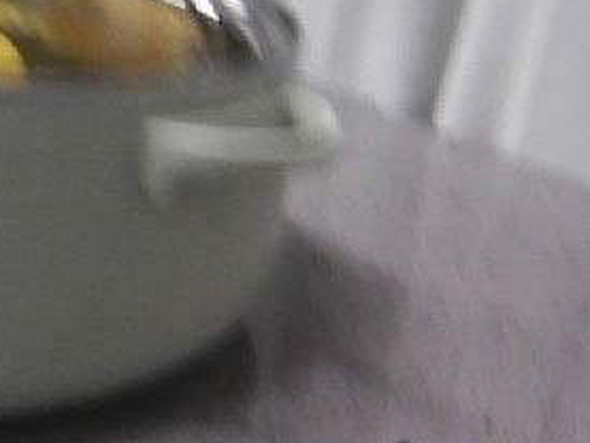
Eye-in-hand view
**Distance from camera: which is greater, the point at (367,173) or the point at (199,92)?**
point at (367,173)

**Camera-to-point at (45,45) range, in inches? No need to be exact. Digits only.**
21

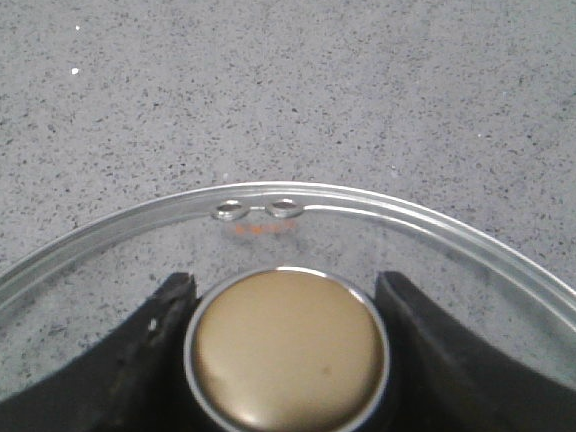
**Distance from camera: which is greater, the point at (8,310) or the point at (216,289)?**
point at (8,310)

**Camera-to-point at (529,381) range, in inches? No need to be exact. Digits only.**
3

